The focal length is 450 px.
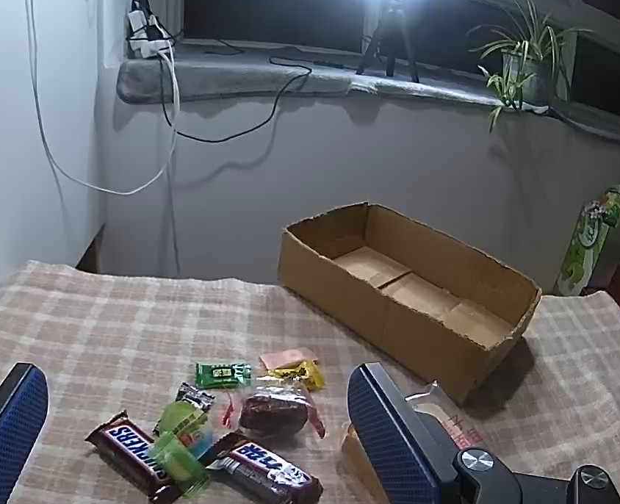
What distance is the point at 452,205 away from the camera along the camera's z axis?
93.5cm

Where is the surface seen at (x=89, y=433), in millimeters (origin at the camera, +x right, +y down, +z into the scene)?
(-152, 134, 279)

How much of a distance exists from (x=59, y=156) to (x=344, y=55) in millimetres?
1121

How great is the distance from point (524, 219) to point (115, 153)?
906mm

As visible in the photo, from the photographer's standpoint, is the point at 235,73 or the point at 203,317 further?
the point at 235,73

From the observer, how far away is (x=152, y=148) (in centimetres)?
79.8

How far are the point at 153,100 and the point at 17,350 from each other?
555 millimetres

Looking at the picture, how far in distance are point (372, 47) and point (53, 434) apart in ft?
2.811

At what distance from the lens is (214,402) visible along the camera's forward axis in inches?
13.23

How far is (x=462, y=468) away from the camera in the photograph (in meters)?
0.079

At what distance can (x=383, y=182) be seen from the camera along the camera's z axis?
0.891 m

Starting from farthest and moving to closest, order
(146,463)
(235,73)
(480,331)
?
(235,73)
(480,331)
(146,463)

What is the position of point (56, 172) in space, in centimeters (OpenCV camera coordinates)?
(-36.1, -11.7, 56.9)

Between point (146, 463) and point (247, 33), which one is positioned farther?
point (247, 33)

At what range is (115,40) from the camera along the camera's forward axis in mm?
762

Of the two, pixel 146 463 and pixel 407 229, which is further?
pixel 407 229

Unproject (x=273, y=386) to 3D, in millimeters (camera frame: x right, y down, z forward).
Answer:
(-26, 108, 352)

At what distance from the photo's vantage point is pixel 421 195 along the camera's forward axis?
0.914 meters

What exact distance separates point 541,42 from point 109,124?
0.902m

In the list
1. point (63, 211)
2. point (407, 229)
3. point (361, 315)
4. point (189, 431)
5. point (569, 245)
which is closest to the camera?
point (189, 431)

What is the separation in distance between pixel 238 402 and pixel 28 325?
21.6 centimetres

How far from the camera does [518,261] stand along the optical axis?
1034mm

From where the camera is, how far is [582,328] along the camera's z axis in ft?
1.667
